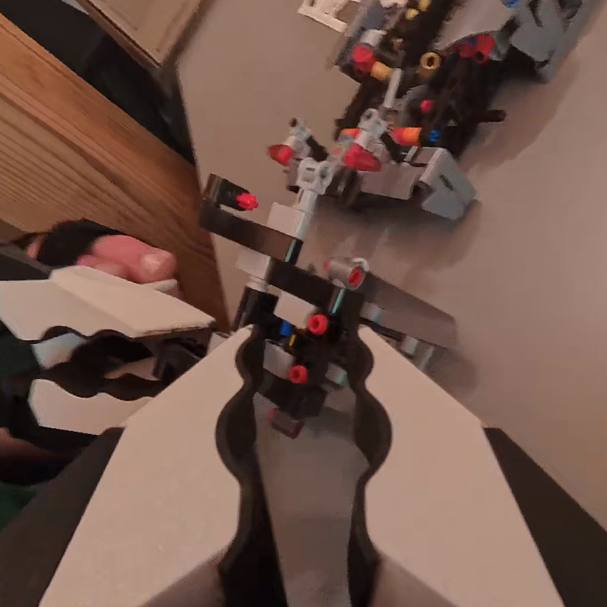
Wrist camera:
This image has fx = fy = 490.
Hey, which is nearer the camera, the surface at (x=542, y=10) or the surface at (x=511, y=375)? the surface at (x=511, y=375)
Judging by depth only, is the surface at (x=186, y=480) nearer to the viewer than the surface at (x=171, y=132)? yep
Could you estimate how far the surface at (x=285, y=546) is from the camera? roughly 21.1 centimetres
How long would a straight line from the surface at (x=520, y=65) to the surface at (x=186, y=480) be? roughly 25.5 centimetres
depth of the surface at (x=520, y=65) roughly 25.3 centimetres
